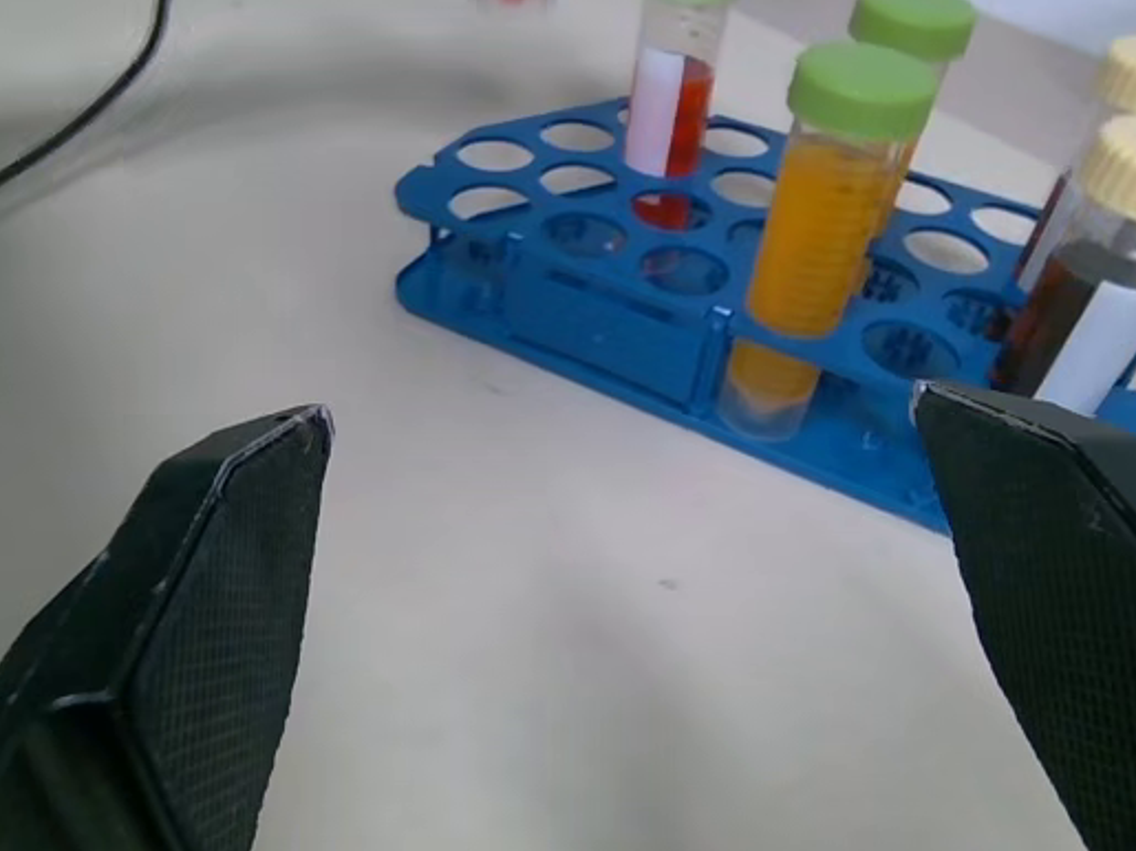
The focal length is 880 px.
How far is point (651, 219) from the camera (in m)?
0.321
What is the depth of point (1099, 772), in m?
0.068
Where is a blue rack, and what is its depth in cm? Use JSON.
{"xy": [554, 278], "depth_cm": 28.3}
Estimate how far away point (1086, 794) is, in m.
0.070
